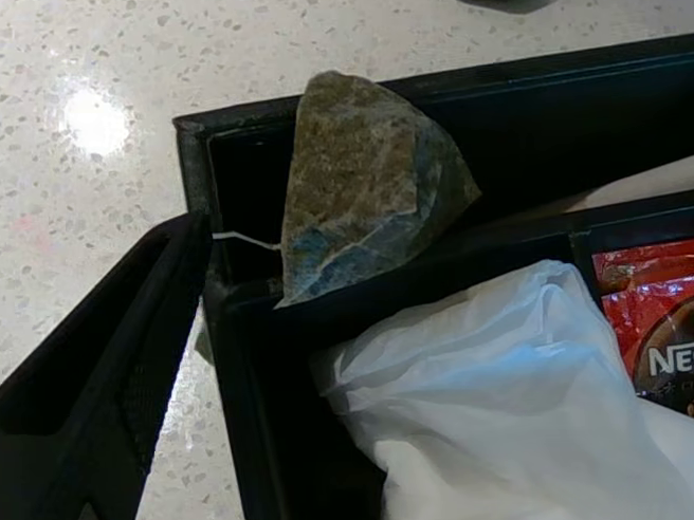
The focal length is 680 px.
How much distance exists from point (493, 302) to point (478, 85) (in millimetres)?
53

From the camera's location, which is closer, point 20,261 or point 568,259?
point 568,259

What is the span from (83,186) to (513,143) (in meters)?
0.158

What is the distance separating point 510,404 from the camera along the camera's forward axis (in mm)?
131

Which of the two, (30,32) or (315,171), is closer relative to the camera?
(315,171)

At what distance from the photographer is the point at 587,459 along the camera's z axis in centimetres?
12.7

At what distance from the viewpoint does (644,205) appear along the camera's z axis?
159 millimetres

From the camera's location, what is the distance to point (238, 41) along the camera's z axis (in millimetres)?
278

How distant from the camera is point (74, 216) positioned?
24.7 centimetres

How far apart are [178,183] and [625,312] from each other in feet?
0.528

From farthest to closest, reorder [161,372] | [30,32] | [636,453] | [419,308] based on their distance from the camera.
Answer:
[30,32], [419,308], [636,453], [161,372]

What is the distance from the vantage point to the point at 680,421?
132mm

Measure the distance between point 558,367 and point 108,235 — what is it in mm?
172

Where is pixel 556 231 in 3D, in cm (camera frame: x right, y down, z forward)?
(4.8, -0.6, 14.9)

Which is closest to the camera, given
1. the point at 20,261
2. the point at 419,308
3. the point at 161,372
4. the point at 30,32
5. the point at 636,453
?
the point at 161,372

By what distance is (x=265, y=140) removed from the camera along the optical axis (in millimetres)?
154

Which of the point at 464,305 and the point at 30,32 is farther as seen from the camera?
the point at 30,32

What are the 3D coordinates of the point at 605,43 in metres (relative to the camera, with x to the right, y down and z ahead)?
(0.112, -0.093, 0.282)

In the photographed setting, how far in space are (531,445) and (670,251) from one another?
0.077 m

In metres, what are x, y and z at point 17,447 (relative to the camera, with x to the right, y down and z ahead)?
(-0.034, 0.019, 0.074)

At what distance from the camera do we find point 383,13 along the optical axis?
0.285 m

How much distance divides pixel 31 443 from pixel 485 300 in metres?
0.087

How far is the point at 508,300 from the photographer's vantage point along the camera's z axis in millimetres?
132
